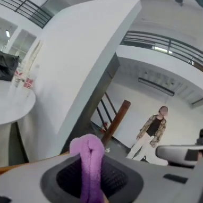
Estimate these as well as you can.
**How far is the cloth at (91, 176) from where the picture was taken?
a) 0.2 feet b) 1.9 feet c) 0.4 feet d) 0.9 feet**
a

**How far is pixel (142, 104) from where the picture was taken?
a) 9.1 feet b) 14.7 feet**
a

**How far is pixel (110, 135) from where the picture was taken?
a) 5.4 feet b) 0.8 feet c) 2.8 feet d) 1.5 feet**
a

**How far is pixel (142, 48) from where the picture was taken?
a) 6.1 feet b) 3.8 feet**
a

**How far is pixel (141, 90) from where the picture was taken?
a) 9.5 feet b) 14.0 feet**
a

